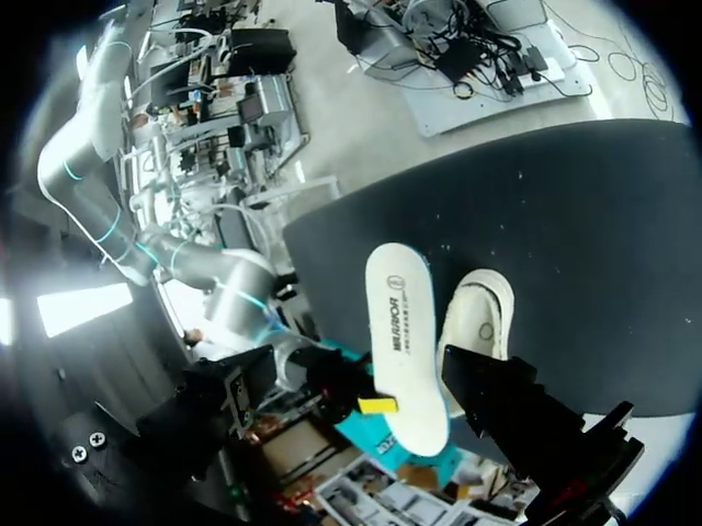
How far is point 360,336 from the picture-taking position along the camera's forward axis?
0.584 meters

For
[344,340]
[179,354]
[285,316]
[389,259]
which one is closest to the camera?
[389,259]

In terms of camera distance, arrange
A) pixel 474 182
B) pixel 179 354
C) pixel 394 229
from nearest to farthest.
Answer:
pixel 474 182 < pixel 394 229 < pixel 179 354

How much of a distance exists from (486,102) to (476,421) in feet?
3.186

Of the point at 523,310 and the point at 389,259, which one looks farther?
the point at 523,310

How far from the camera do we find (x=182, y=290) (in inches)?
137.26

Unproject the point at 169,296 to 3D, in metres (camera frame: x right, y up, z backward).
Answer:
(-3.583, -0.526, -3.339)

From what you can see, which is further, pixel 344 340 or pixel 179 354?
pixel 179 354

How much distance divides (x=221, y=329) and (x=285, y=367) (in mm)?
122

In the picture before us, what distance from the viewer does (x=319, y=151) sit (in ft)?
5.083

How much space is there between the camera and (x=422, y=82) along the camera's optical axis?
0.729 metres

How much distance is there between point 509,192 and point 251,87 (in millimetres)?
2098

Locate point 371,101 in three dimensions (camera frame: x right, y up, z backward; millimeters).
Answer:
(78, 930, -1041)

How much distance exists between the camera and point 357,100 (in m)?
1.104

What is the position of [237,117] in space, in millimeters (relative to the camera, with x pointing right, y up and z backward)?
(-1031, 1304, -1488)

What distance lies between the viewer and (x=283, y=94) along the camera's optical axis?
1.405 meters

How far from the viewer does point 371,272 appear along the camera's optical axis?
7.80 inches

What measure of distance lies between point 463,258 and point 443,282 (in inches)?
2.12

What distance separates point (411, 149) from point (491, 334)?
1012mm

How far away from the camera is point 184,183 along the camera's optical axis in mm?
2631

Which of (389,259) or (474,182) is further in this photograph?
(474,182)

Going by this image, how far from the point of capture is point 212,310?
0.324 meters

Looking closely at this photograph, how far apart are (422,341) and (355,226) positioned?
29.2cm
